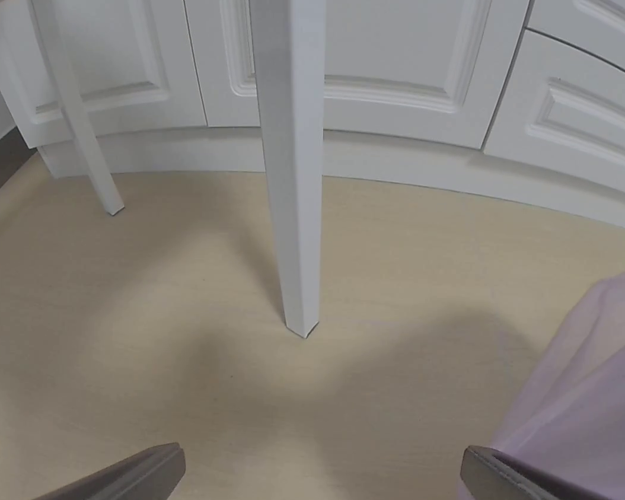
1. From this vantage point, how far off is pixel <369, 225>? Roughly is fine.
Around 42 cm
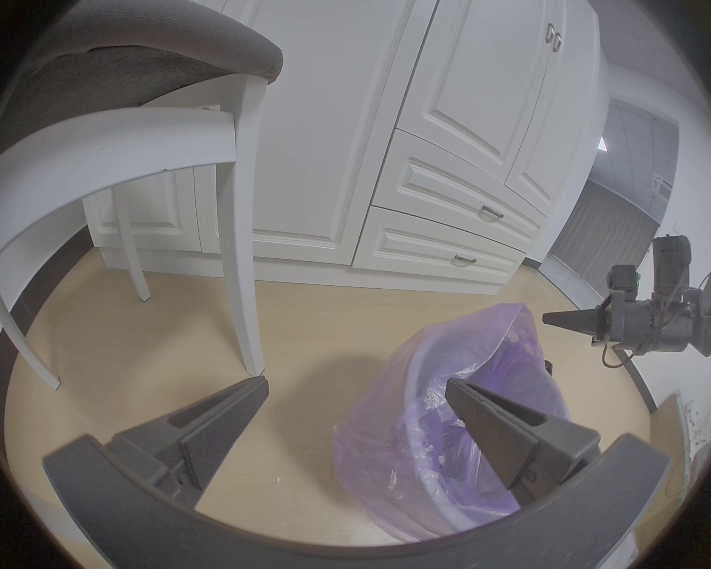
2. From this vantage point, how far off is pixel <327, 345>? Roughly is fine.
Around 43 cm
